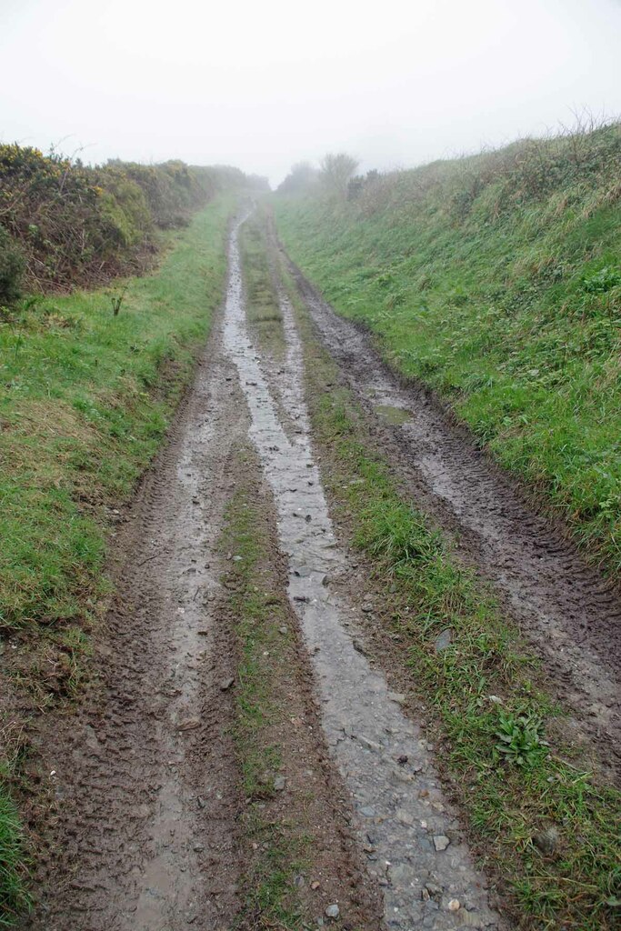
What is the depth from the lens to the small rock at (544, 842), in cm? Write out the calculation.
Opposite edges: (538, 848), (559, 833)
True span across the view ≈ 19.9 cm
Span in pixels = sqrt((559 - 538)^2 + (848 - 833)^2) = 26 px
Focal length ≈ 490 px
Distance from the camera = focal length * true span / span in pixels = 490 * 19.9 / 26 = 375.0 cm
